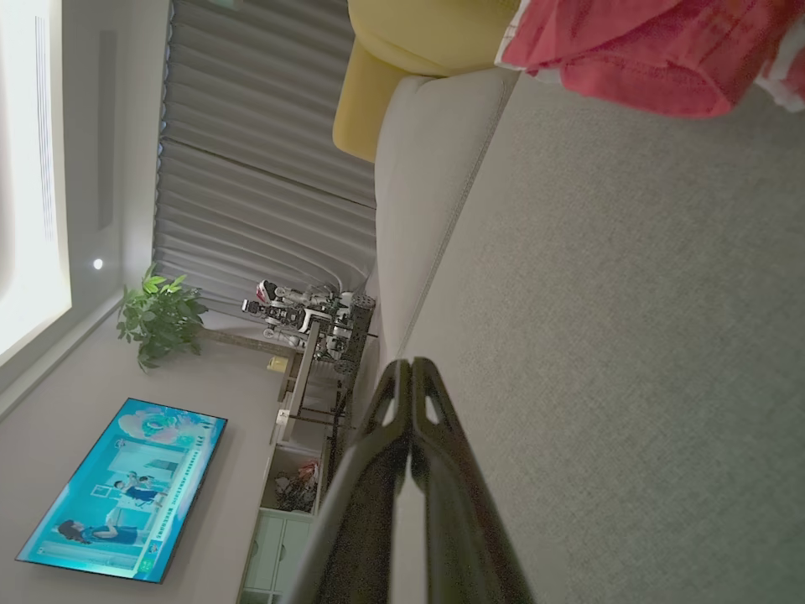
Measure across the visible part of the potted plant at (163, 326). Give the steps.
Real size ~ 76.5 cm
Endpoints: (146, 273), (174, 356)
Size in the image = sqrt((174 - 146)**2 + (356 - 273)**2) = 88 px
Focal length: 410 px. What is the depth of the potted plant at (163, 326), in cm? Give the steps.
Depth = focal length * real size / size in the image = 410 * 76.5 / 88 = 356.4 cm
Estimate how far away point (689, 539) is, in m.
0.149
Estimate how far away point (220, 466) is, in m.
2.934
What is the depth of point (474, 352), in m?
0.314
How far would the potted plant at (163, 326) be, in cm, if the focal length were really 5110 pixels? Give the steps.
Depth = focal length * real size / size in the image = 5110 * 76.5 / 88 = 4442.2 cm
